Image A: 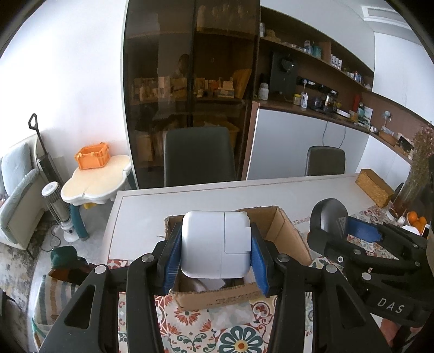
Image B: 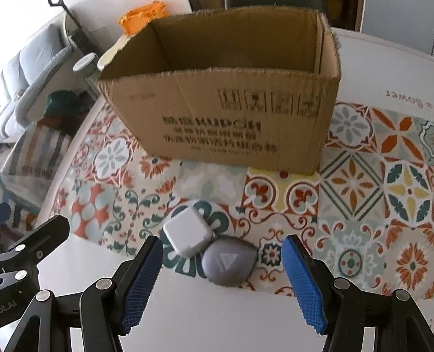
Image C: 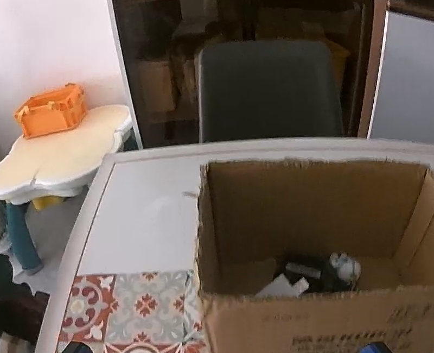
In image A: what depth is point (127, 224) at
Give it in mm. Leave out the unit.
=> 456
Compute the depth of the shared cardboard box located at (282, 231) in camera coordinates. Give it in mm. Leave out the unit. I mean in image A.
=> 325
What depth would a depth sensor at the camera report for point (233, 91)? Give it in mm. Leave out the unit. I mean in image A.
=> 1036
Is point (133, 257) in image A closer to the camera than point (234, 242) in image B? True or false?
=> False
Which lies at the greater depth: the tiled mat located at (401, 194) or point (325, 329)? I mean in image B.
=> tiled mat located at (401, 194)
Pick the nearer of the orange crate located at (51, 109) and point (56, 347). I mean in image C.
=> point (56, 347)
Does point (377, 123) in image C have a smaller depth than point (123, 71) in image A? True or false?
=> False
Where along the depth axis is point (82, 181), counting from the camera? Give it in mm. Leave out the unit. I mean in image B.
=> 345
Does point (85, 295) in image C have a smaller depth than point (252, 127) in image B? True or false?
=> False
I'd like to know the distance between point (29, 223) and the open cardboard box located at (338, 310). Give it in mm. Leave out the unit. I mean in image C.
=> 1822
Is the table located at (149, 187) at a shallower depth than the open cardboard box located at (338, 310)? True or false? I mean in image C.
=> False
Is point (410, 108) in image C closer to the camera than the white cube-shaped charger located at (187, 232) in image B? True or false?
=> False
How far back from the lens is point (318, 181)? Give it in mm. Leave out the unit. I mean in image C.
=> 313
